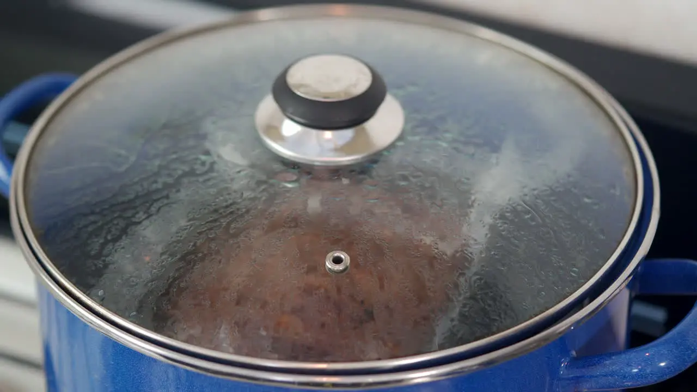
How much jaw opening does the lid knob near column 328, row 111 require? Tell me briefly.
Roughly 6.5 centimeters.
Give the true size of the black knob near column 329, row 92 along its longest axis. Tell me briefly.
close to 5.0 centimeters
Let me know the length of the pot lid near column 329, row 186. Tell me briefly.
I'd guess 26.7 centimeters.
